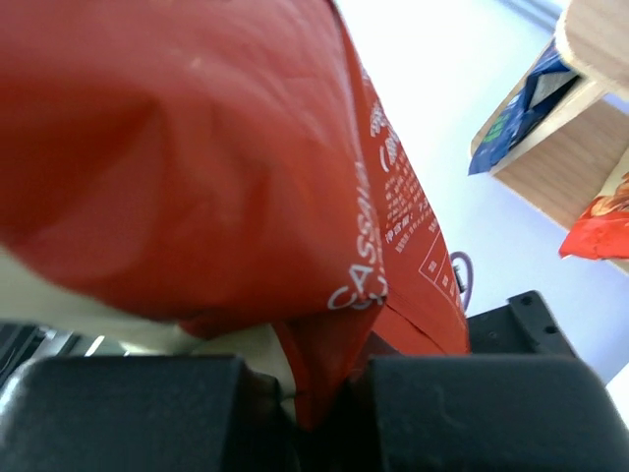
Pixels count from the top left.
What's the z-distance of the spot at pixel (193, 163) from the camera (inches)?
From the viewpoint of this photo, the spot at pixel (193, 163) is 2.4 inches away.
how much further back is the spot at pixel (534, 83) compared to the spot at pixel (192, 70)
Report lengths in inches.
The spot at pixel (534, 83) is more remote from the camera than the spot at pixel (192, 70) by 12.5 inches.
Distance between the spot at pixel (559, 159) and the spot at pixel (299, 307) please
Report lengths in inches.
The actual distance between the spot at pixel (559, 159) and the spot at pixel (299, 307) is close to 27.8 inches.
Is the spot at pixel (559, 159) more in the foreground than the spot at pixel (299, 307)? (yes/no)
no
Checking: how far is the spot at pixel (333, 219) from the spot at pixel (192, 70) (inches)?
The spot at pixel (192, 70) lies at a distance from the spot at pixel (333, 219) of about 1.4 inches.
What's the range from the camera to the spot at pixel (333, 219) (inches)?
The picture puts the spot at pixel (333, 219) at a depth of 3.0 inches.
